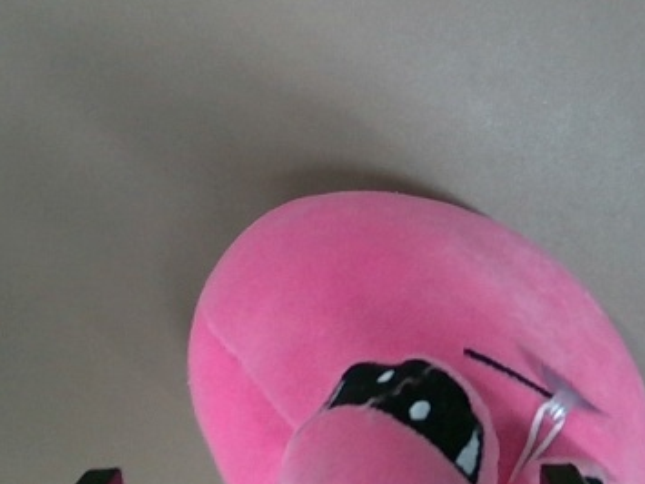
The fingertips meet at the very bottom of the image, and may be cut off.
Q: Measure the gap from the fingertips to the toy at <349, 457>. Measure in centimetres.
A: Approx. 2.1 cm.
